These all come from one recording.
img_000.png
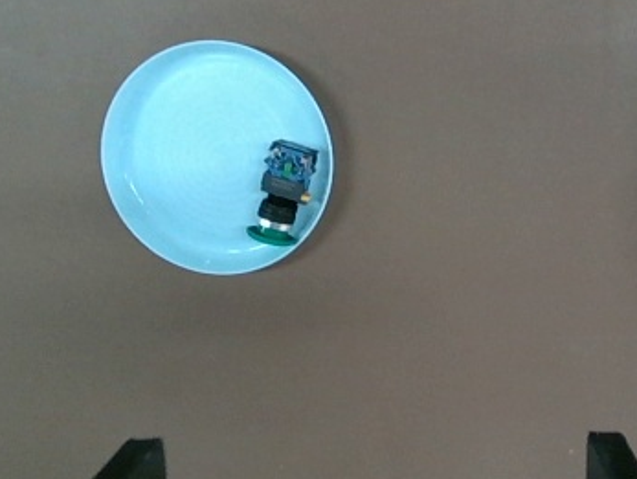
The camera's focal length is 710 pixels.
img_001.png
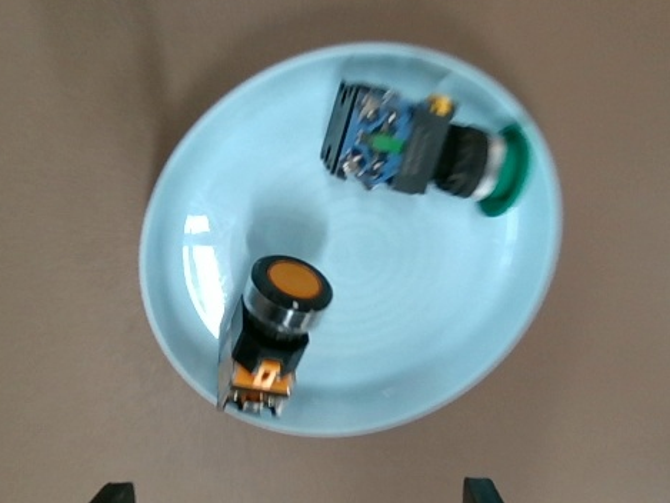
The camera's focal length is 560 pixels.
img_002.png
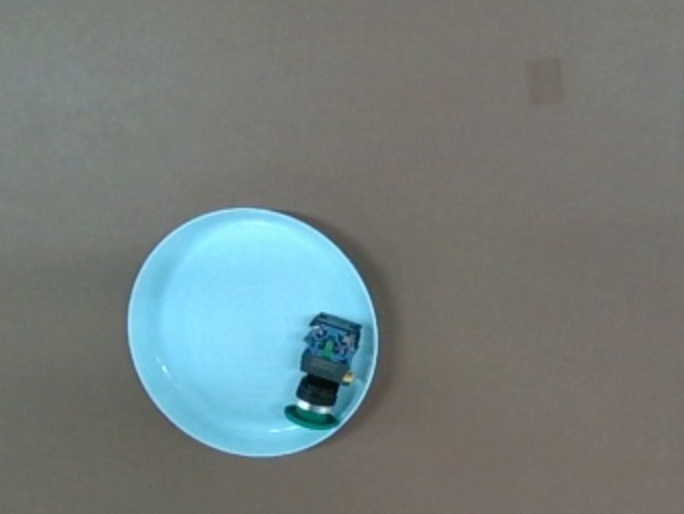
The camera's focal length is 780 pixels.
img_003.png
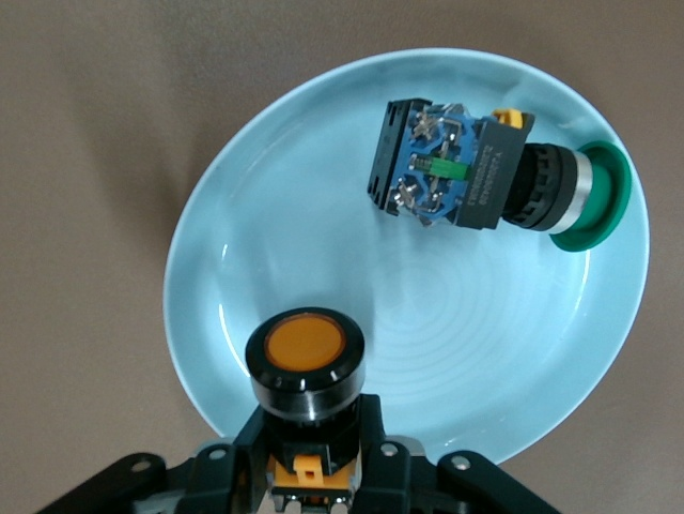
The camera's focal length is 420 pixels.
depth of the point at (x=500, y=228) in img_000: 0.556 m
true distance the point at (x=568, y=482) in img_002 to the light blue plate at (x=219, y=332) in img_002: 0.285 m
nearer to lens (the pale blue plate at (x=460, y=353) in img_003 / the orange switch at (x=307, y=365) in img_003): the orange switch
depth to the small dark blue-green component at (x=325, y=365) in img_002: 0.552 m
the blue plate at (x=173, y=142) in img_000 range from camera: 0.590 m
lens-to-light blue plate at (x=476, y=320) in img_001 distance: 0.286 m
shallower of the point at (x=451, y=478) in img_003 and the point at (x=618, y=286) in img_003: the point at (x=451, y=478) in img_003
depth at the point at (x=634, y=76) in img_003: 0.151 m
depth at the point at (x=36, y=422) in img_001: 0.262 m
